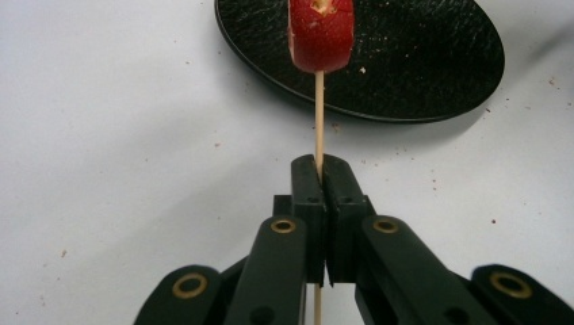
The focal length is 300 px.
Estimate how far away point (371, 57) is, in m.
0.206
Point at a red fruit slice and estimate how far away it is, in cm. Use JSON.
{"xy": [321, 18], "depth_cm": 8.2}
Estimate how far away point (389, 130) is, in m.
0.185
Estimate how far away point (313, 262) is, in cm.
7.9
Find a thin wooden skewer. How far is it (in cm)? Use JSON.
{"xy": [320, 75], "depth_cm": 9.2}
